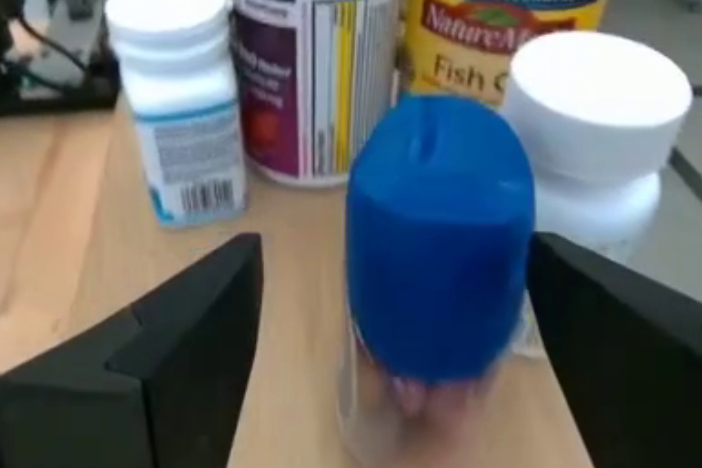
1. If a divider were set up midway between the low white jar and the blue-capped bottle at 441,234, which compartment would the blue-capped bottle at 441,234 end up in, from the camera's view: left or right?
left
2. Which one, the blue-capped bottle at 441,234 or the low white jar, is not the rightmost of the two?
the blue-capped bottle
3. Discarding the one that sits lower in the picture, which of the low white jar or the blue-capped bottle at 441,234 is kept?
the low white jar
